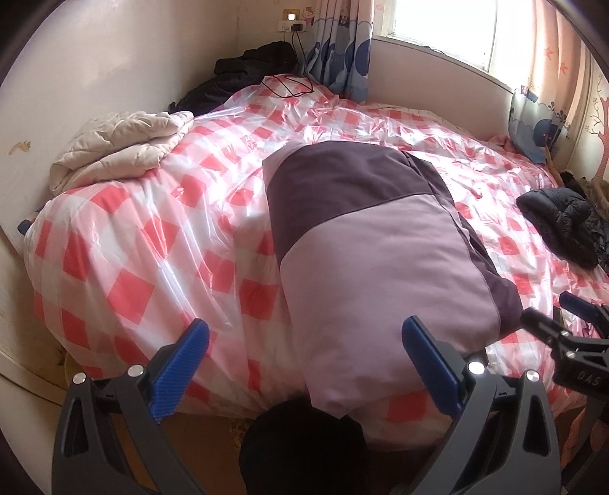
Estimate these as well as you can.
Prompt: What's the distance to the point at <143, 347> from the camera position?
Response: 22.3 cm

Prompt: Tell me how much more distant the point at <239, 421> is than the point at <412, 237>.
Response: 29.1 cm

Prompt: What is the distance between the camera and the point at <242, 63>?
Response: 66.9 cm

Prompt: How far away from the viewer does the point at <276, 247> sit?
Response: 27.9 cm

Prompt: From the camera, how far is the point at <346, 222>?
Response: 22.7 cm

